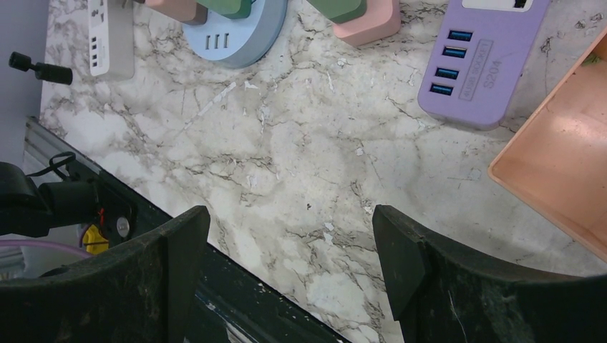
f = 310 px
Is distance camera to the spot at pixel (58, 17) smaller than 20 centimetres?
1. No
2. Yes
1
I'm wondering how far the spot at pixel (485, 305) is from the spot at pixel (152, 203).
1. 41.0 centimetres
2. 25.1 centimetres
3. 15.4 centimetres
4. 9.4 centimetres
1
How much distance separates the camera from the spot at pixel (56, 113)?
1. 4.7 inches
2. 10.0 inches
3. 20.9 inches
3
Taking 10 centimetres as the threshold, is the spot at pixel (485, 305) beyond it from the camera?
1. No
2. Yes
1
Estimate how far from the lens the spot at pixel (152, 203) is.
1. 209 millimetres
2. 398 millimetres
2
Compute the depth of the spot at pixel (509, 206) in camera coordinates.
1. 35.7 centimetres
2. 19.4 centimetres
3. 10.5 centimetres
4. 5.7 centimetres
2
